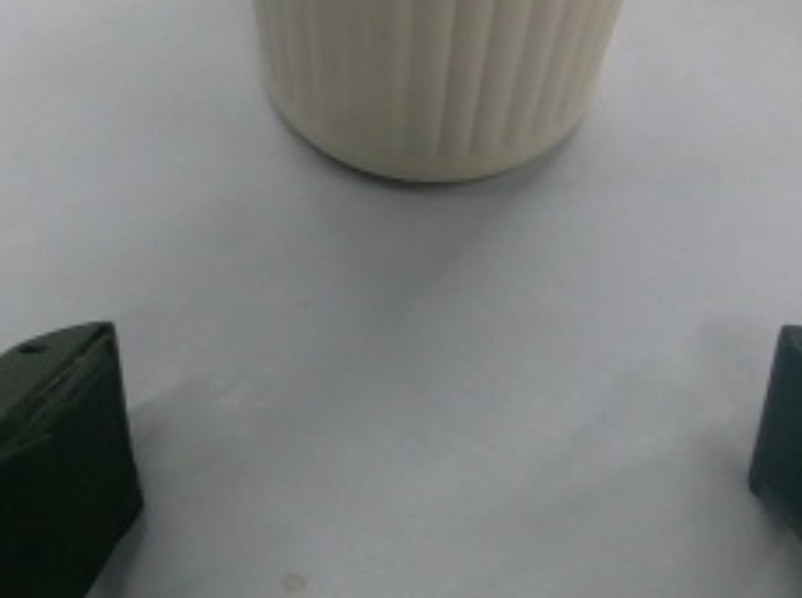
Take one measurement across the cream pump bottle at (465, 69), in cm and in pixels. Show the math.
Actual span ≈ 5.1 cm
Opposite edges: (264, 69), (597, 69)
Span in pixels = 597 − 264 = 333 px
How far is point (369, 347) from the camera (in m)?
0.111
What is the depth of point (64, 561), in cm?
7.7
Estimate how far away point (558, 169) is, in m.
0.124
